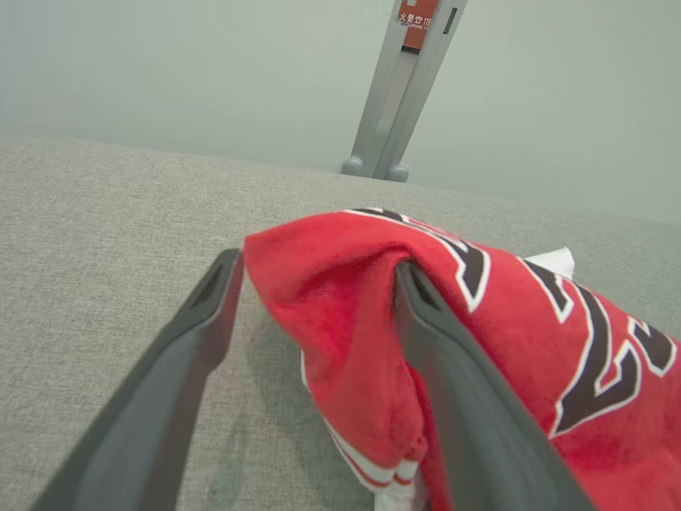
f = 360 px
is the point at [517, 33] nearer to camera compared to the point at [141, 200]
Return a boolean.
Answer:
false
The point at [387, 229] to the point at [621, 91], how far? I need it in inches. Leave out the unit.
Answer:
31
Locate the garment and estimate the distance from the camera (inches).
Answer:
[533, 357], 5 inches
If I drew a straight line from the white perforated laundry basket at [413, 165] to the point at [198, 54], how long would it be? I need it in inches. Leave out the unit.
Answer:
no white perforated laundry basket in this image
